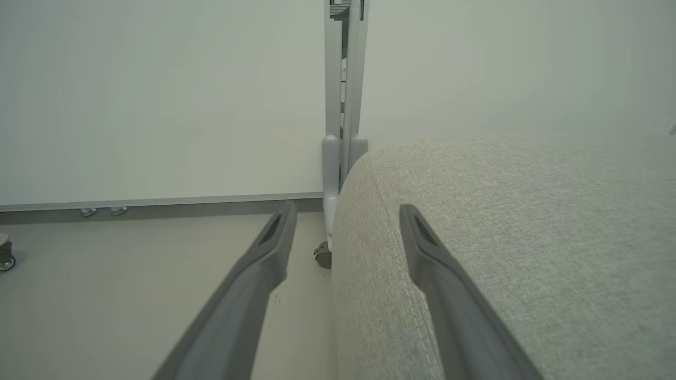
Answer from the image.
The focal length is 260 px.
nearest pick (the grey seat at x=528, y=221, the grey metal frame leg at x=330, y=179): The grey seat.
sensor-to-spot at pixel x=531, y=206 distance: 0.190m.
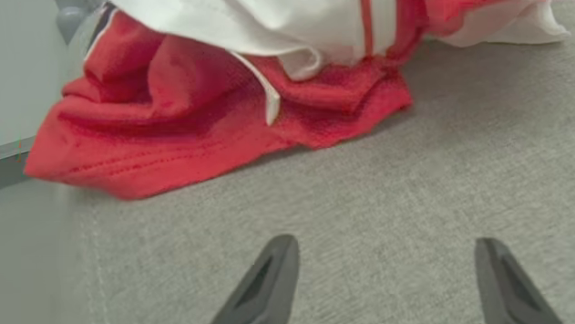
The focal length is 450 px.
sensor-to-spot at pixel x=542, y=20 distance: 0.211m.
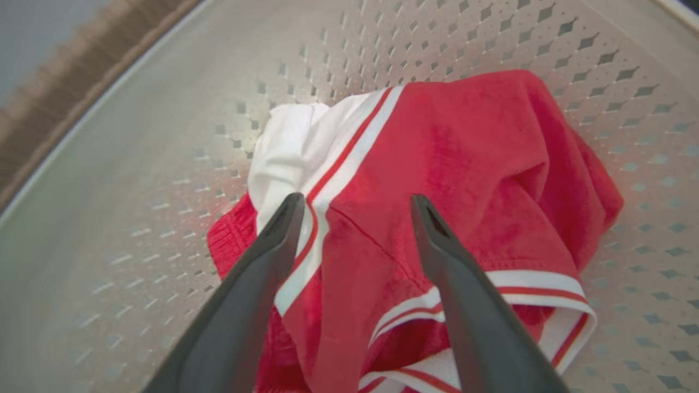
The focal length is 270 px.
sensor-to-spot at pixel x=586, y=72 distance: 0.138m.
